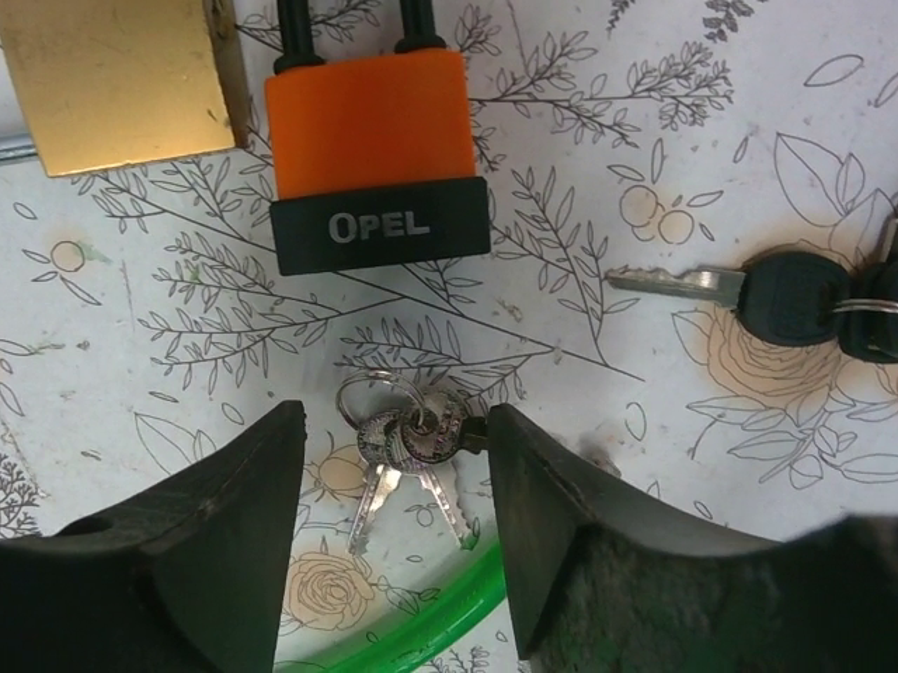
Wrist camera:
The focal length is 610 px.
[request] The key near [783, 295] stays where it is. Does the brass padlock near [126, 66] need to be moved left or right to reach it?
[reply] right
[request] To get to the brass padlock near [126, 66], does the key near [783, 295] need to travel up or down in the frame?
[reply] up
